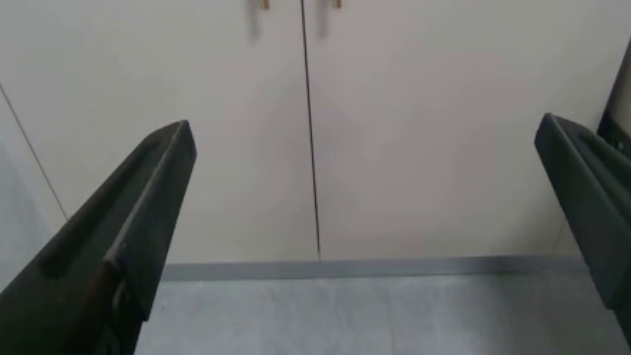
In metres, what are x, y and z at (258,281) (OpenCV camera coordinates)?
(-0.115, 0.208, 0.950)

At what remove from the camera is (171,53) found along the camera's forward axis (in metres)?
0.580

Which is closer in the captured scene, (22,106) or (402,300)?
(22,106)

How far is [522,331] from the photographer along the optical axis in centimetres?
83.2

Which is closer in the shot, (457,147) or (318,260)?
(457,147)

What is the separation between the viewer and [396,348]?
0.825 m

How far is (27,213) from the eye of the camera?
73.1 centimetres

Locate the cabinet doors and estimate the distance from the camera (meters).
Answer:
(305,49), 0.575 meters

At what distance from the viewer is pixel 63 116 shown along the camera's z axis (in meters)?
0.643

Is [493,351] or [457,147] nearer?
[457,147]

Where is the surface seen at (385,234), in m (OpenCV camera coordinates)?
(0.117, 0.096, 0.789)

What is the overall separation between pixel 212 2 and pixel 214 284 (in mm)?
593

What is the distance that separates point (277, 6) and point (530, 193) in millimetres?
481

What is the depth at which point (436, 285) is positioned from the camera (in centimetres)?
91.6

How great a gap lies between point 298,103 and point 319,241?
277mm

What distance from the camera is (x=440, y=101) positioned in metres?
0.617

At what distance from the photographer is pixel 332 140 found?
66.3cm

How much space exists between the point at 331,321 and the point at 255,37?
1.789ft
